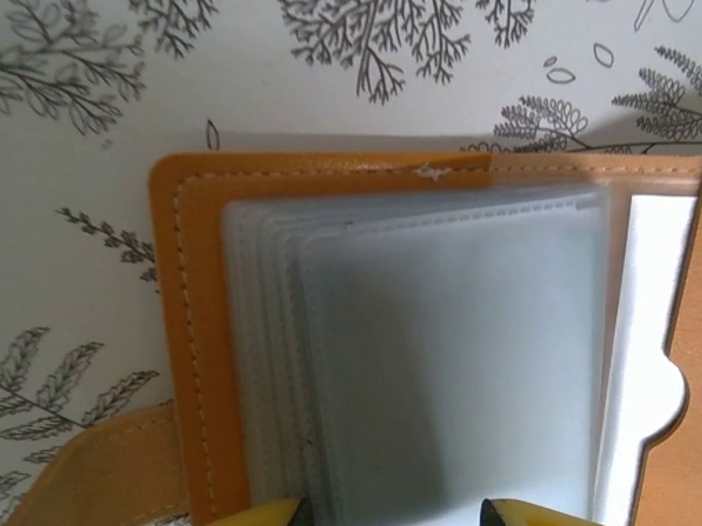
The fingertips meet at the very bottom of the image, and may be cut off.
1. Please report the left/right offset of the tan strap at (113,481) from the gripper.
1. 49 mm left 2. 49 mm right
1. 49 mm left
